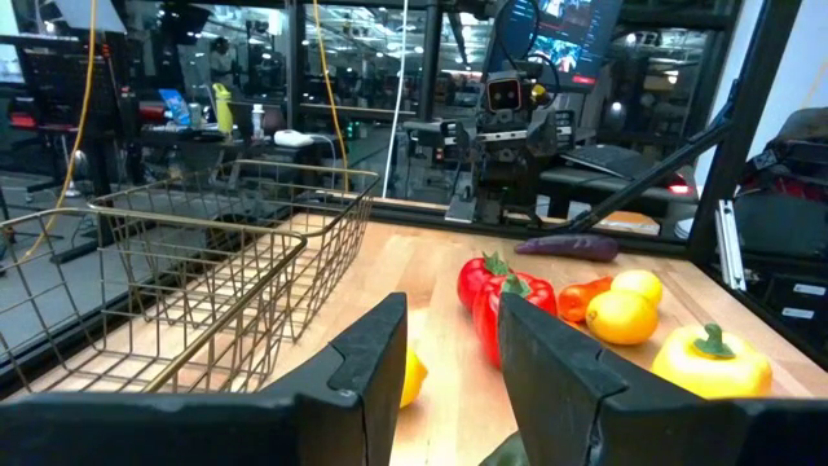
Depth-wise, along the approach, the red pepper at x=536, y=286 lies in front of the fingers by 0.242m.
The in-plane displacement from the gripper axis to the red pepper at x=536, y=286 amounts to 0.095m to the right and 0.114m down.
